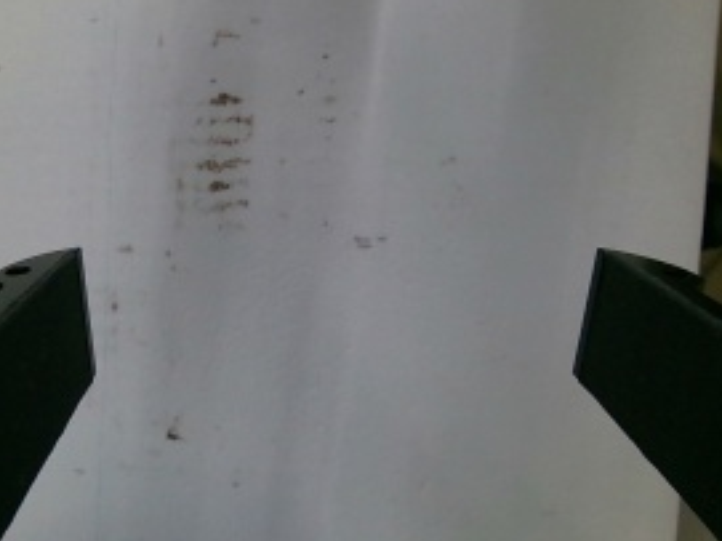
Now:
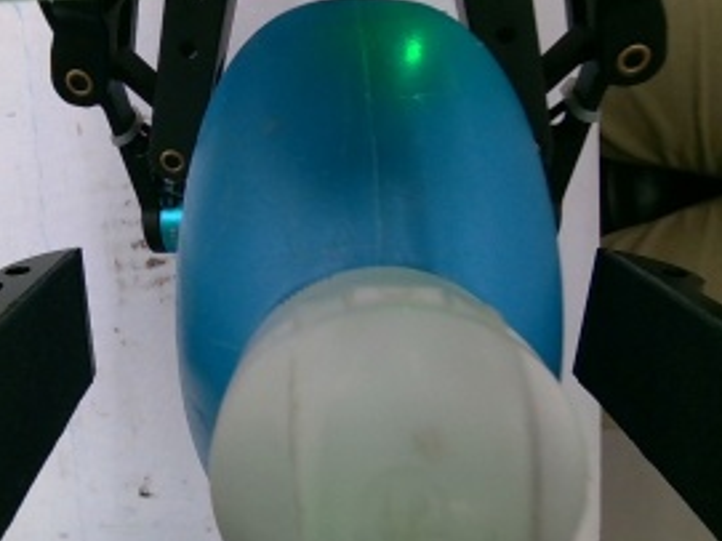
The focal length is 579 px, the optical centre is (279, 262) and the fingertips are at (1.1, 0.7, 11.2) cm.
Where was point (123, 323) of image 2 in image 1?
[176, 247]
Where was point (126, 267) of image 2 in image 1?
[188, 188]
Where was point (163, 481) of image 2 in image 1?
[195, 424]
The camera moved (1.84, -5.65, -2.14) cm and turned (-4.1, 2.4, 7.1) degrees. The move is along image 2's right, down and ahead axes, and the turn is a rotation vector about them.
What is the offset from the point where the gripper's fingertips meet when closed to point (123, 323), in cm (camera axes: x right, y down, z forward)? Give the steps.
In image 1: (176, 247)
Lens distortion: small
Without the rotation = (176, 247) rotated by (4.1, -2.4, -7.1) degrees = (147, 220)
Disparity in y = 220 - 323 = -103 px
Pixels from centre = 220 - 262 = -42 px
Depth = (focal length · move down - pixels from centre · move ahead) / disparity = (579 · (-5.65) - (-42) · (-2.14)) / (-103) = (-3271.35 - 89.88) / (-103) = -3361.23 / (-103) = 32.6 cm
Right of the camera = (x - centre x) · depth / focal length = (123 - 279) · 32.6 / 579 = -8.8 cm
Down from the camera = (y - centre y) · depth / focal length = (323 - 262) · 32.6 / 579 = 3.4 cm
From the fingertips = (right, down, depth) - fingertips = (-8.8, 3.4, 32.6) - (1.1, 0.7, 11.2) = (-9.9, 2.7, 21.4) cm
Would closing now pinch that exact spot? no
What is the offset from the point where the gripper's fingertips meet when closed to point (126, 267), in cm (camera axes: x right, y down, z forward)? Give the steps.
In image 1: (188, 188)
Lens distortion: small
Without the rotation = (188, 188) rotated by (4.1, -2.4, -7.1) degrees = (151, 158)
Disparity in y = 158 - 267 = -109 px
Pixels from centre = 158 - 262 = -104 px
Depth = (focal length · move down - pixels from centre · move ahead) / disparity = (579 · (-5.65) - (-104) · (-2.14)) / (-109) = (-3271.35 - 222.56) / (-109) = -3493.91 / (-109) = 32.1 cm
Right of the camera = (x - centre x) · depth / focal length = (126 - 279) · 32.1 / 579 = -8.5 cm
Down from the camera = (y - centre y) · depth / focal length = (267 - 262) · 32.1 / 579 = 0.3 cm
From the fingertips = (right, down, depth) - fingertips = (-8.5, 0.3, 32.1) - (1.1, 0.7, 11.2) = (-9.6, -0.4, 20.9) cm
Would closing now pinch that exact spot? no
